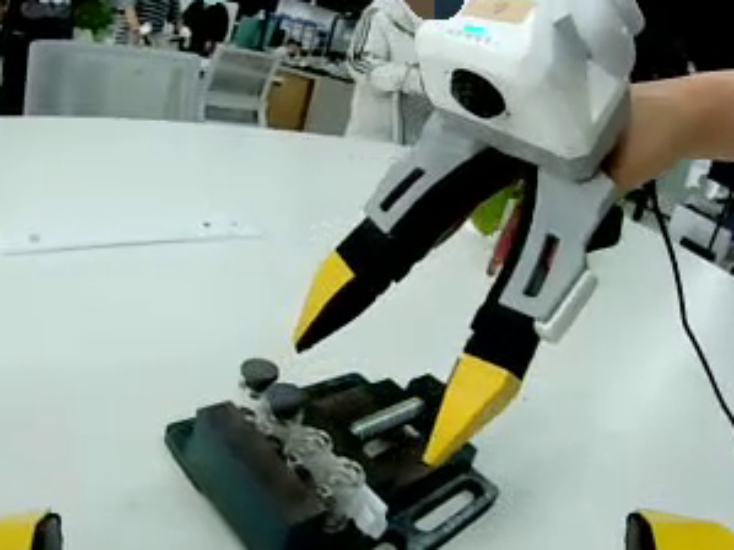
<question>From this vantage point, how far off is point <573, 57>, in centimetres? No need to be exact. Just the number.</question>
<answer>16</answer>
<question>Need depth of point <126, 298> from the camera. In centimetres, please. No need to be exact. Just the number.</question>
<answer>39</answer>
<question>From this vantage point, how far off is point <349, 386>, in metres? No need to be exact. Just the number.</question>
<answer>0.36</answer>
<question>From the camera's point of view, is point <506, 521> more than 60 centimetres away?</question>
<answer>no</answer>
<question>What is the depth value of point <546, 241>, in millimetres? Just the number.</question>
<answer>196</answer>
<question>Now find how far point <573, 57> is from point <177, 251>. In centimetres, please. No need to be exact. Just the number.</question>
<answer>43</answer>
